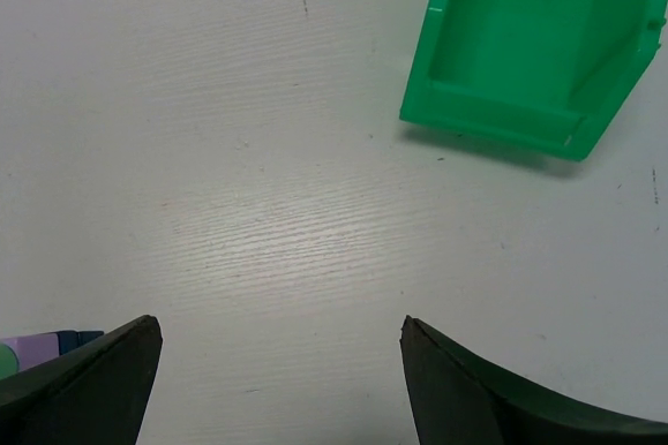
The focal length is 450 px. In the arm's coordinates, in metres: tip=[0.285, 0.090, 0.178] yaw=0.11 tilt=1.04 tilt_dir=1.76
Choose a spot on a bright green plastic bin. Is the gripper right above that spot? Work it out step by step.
Bright green plastic bin: pixel (525, 70)
Where the gripper would land: (319, 337)
Offset right in the picture ≈ 0.147 m
Offset up in the picture ≈ 0.189 m
Picture right, in the arm's axes = (cos(yaw), sin(yaw)) = (cos(0.11), sin(0.11)) = (0.994, 0.110)
Picture up, in the arm's axes = (-sin(yaw), cos(yaw)) = (-0.110, 0.994)
Move = offset right * picture right + offset up * picture up = 0.147 * (0.994, 0.110) + 0.189 * (-0.110, 0.994) = (0.125, 0.204) m
Goal = tip + move = (0.285, 0.090) + (0.125, 0.204) = (0.410, 0.294) m
Distance to move = sqrt(0.125^2 + 0.204^2) = 0.239 m
Lined up (within 0.02 m)? 0.239 >= 0.02, so no
